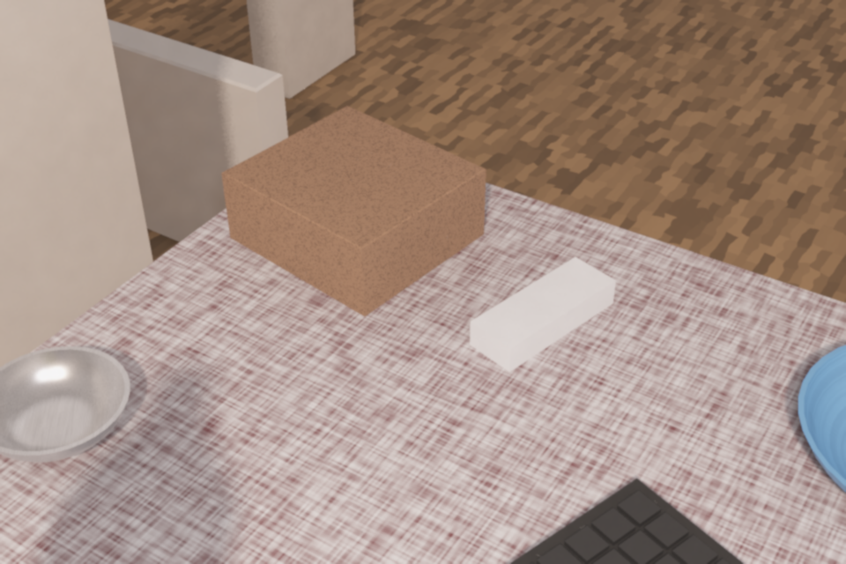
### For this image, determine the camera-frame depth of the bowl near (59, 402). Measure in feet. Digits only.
2.2

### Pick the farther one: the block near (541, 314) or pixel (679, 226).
pixel (679, 226)

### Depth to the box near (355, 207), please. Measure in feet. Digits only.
2.5

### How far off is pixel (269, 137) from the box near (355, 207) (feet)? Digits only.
3.3

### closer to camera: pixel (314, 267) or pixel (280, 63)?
pixel (314, 267)

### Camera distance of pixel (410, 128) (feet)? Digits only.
7.5

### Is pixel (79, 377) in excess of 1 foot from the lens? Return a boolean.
True

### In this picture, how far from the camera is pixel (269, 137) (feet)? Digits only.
5.7

